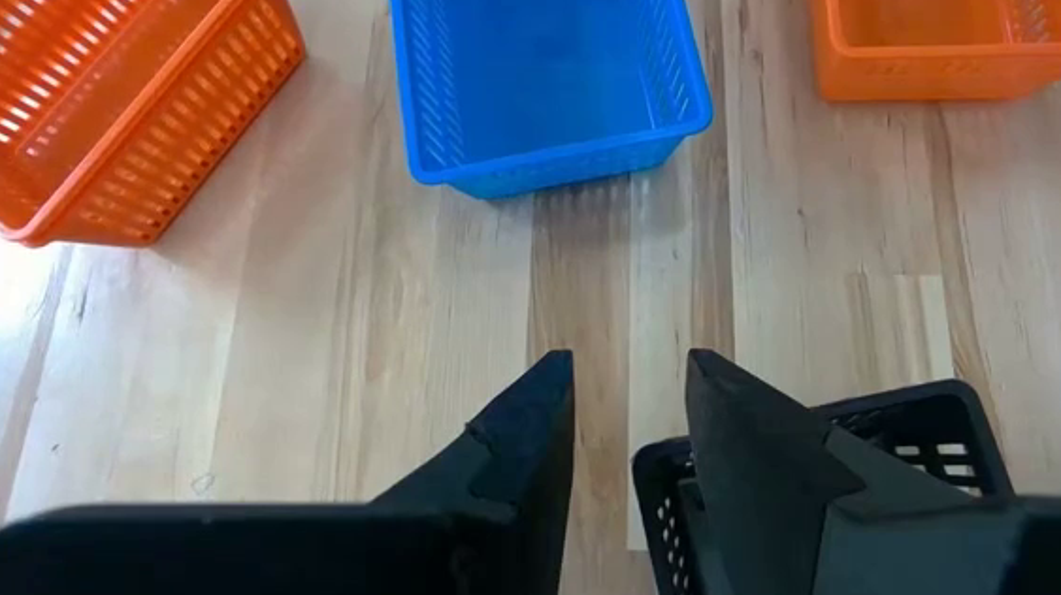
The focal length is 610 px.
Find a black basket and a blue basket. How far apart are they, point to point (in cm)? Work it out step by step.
Black basket: pixel (922, 420), depth ≈ 20.7 cm
Blue basket: pixel (549, 70), depth ≈ 30.2 cm
Offset across the image ≈ 20.1 cm
Depth offset = 30.2 - 20.7 = 9.5 cm
Distance = sqrt(offset across the image^2 + depth offset^2) = sqrt(20.1^2 + 9.5^2) = 22.2 cm
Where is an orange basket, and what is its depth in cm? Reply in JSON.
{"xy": [138, 44], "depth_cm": 31.9}
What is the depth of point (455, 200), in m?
0.288
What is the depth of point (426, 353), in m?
0.269
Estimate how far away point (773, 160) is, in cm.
28.0
